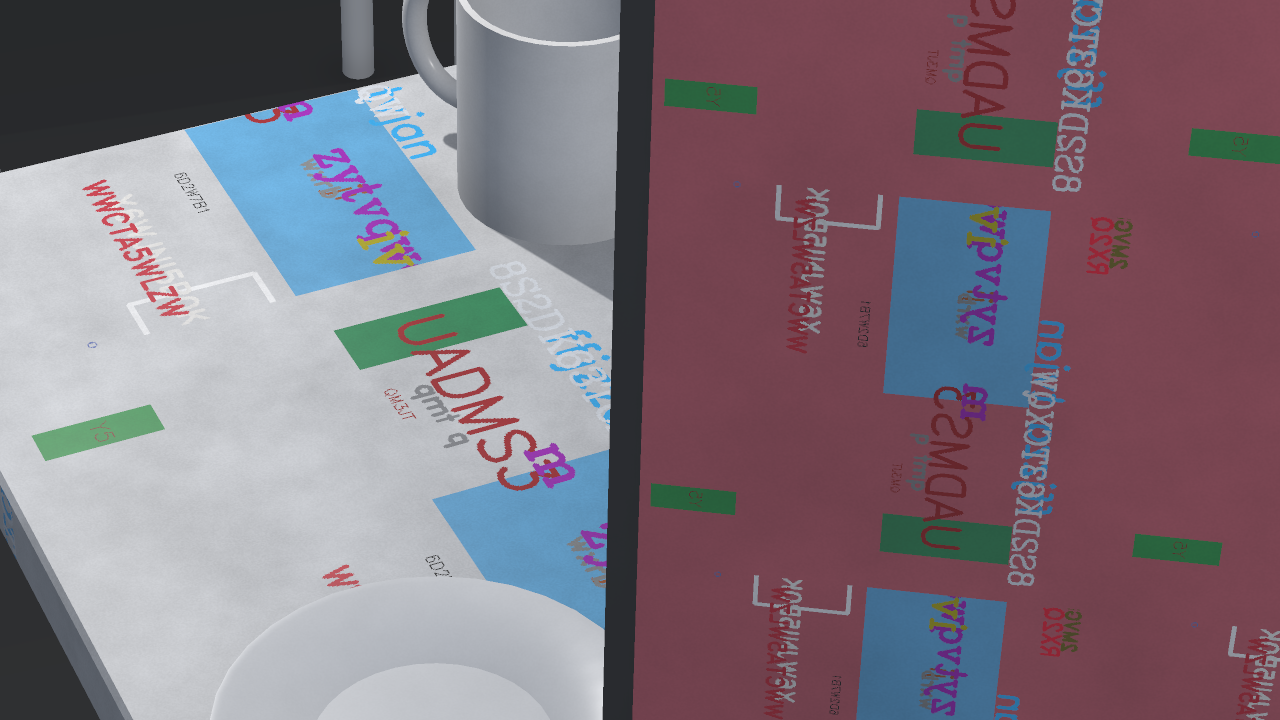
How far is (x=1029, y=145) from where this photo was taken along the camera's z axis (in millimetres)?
955

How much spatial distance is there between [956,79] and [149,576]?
46.0cm

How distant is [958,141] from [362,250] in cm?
53.6

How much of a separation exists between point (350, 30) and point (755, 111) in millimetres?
2294

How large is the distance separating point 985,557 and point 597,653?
0.244m

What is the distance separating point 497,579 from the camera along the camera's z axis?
1.303m

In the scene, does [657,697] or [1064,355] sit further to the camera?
[657,697]

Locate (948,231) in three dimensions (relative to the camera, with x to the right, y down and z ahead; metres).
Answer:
(0.081, -0.034, 0.975)

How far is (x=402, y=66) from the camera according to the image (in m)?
3.273

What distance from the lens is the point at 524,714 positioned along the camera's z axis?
124.2cm

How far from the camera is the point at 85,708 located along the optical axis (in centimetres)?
260.8

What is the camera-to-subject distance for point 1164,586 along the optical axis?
103.8cm

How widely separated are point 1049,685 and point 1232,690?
5.2cm

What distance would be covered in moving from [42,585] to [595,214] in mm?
278

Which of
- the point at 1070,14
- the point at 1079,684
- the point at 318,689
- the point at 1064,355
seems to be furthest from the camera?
the point at 318,689

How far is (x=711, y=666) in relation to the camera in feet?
3.541

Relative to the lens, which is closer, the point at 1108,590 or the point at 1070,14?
the point at 1070,14

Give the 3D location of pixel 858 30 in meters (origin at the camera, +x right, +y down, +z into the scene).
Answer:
(0.056, -0.084, 0.941)

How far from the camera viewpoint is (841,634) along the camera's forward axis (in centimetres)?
106.5

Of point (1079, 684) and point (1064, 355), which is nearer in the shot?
point (1064, 355)

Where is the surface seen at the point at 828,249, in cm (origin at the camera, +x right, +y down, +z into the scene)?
(5.0, -2.9, 98.3)

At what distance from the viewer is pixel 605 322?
56.04 inches

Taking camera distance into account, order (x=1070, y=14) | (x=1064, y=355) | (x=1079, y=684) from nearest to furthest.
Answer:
(x=1070, y=14) → (x=1064, y=355) → (x=1079, y=684)
